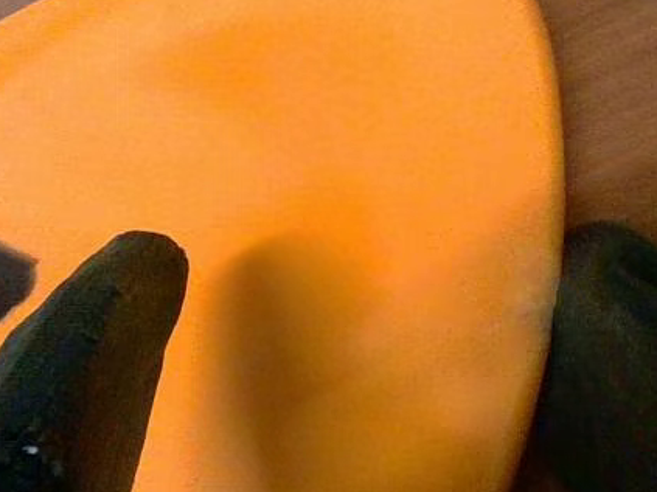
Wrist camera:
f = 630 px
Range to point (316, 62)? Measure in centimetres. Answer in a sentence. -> Measured from the camera, point (316, 62) is 13.4 cm away.
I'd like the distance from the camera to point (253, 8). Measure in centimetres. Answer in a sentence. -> Point (253, 8) is at a depth of 15.4 cm.
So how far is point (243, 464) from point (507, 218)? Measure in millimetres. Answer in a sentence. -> The 3D distance between point (243, 464) and point (507, 218) comes to 57 mm.
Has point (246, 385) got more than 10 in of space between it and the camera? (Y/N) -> N
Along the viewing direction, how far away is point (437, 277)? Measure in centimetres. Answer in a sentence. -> The estimated depth of point (437, 277) from the camera is 10.0 cm.
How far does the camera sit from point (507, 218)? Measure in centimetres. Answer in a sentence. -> Point (507, 218) appears at a camera distance of 9.8 cm.
